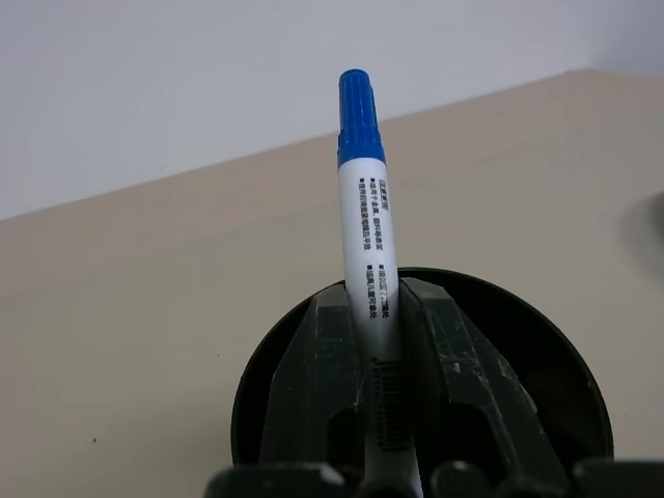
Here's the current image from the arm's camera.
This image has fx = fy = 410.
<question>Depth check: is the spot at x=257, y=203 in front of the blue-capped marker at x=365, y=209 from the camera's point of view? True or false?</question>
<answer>false</answer>
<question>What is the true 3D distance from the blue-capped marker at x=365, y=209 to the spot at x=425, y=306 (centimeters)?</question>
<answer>3.3</answer>
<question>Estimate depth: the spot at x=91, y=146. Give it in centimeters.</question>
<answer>49.8</answer>
